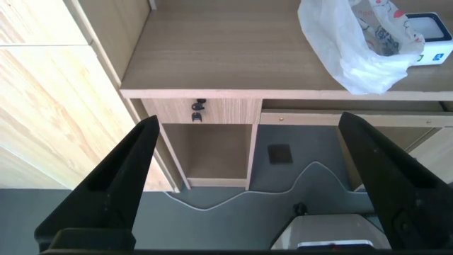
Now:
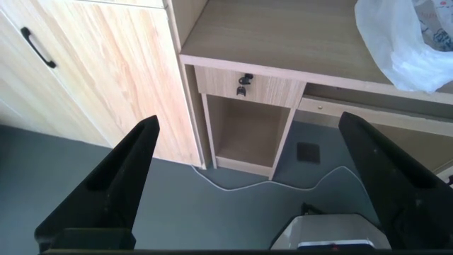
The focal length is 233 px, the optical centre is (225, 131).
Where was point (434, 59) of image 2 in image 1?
[380, 63]
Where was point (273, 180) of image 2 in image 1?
[250, 189]
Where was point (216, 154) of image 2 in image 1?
[187, 176]
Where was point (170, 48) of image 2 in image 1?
[107, 84]
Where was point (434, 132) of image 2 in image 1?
[392, 125]
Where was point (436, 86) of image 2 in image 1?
[386, 88]
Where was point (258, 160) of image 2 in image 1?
[231, 174]
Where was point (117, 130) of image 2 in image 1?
[72, 173]
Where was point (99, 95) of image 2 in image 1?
[39, 142]
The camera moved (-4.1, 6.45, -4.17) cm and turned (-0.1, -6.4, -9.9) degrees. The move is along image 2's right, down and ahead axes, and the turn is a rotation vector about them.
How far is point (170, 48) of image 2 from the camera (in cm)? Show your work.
Same point in image 1: (107, 84)
Lens distortion: small
With the camera's turn undone = (107, 84) rotated by (0.1, 6.4, 9.9) degrees = (147, 69)
Shift in x = 147 − 170 = -23 px
Pixels from centre = 147 − 225 = -78 px
Depth = (focal length × move right − pixels from centre × move ahead) / shift = (233 × (-4.1) − (-78) × (-4.17)) / (-23) = (-955.3 − 325.26) / (-23) = -1280.56 / (-23) = 55.7 cm
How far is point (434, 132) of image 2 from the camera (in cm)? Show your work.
Same point in image 1: (392, 125)
Lens distortion: small
With the camera's turn undone = (392, 125) rotated by (0.1, 6.4, 9.9) degrees = (433, 158)
Shift in y = 158 − 132 = 26 px
Pixels from centre = 158 − 131 = 27 px
Depth = (focal length × move down − pixels from centre × move ahead) / shift = (233 × 6.45 − 27 × (-4.17)) / 26 = (1502.85 − (-112.59)) / 26 = 1615.44 / 26 = 62.1 cm
